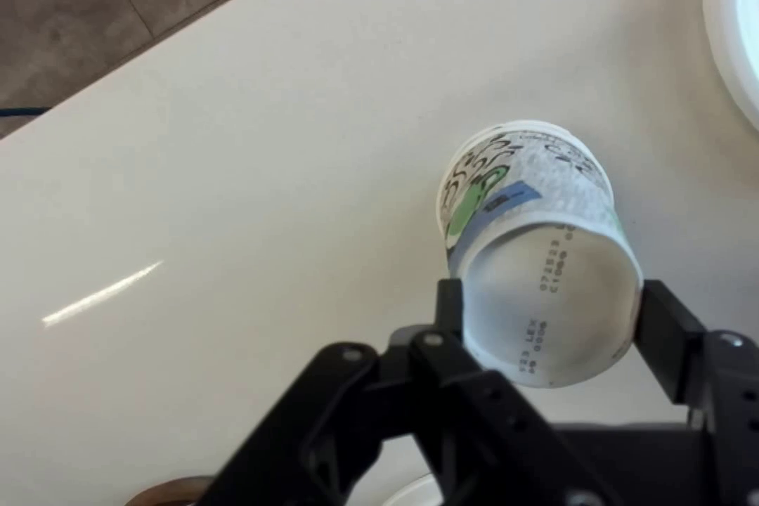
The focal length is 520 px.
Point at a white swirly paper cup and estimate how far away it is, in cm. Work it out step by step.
Pixel: (542, 261)
Edge pixels: (449, 273), (623, 234)
Apparent size = sqrt((623 - 449)^2 + (273 - 234)^2) = 178 px
Actual size: about 5.4 cm
Distance = focal length * actual size / apparent size = 520 * 5.4 / 178 = 15.8 cm
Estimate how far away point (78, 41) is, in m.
1.03
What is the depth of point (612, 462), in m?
0.09
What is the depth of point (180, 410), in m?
0.38
